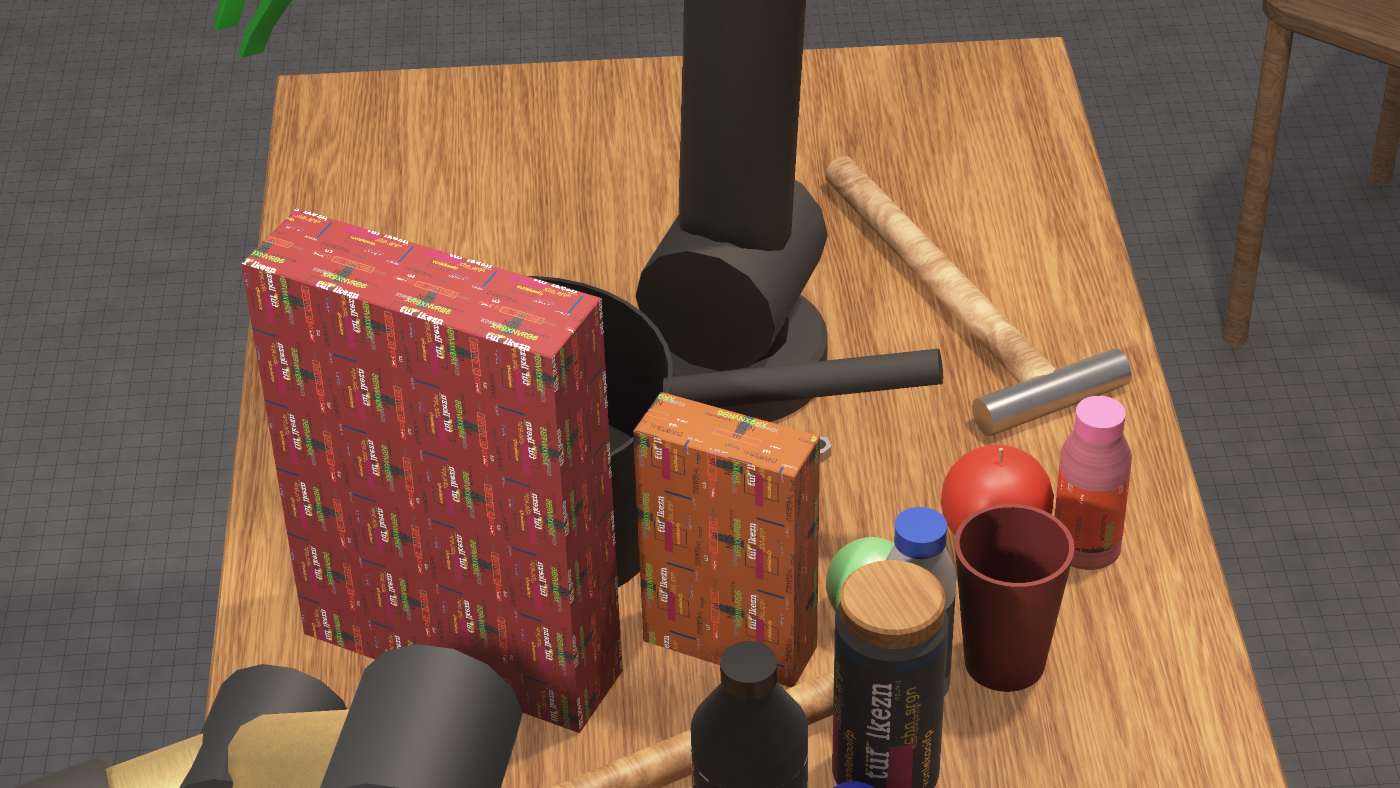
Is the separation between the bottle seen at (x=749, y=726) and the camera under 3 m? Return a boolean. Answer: true
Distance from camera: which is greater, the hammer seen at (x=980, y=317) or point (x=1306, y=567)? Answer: Probably point (x=1306, y=567).
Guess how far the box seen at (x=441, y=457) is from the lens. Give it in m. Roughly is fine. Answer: Roughly 1.5 m from the viewpoint.
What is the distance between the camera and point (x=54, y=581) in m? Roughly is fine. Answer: Its depth is about 2.7 m.
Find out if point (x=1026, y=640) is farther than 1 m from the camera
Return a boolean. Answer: true
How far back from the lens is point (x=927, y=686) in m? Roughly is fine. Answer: Somewhere near 1.4 m.
